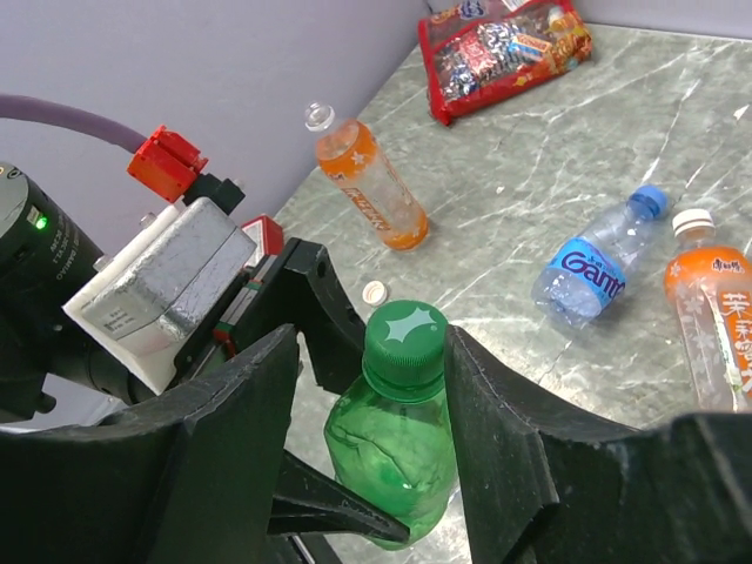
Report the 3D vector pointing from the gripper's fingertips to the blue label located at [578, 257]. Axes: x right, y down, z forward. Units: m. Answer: (0.179, -0.038, 0.262)
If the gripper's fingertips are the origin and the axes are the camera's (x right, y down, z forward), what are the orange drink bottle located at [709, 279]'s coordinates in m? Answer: (0.261, -0.019, 0.211)
